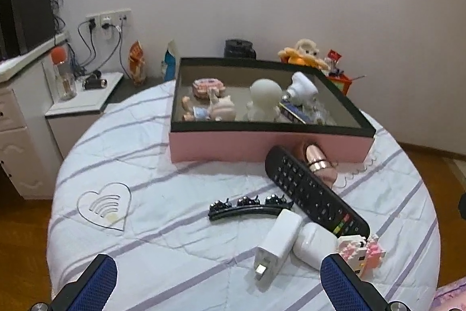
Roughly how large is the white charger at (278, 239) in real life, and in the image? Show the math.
Actual span ≈ 6.8 cm
Endpoints: (256, 278), (295, 212)
Apparent span = √((295 − 256)² + (278 − 212)²) = 77 px
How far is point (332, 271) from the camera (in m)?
0.095
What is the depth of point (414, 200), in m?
0.282
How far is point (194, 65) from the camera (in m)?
0.438
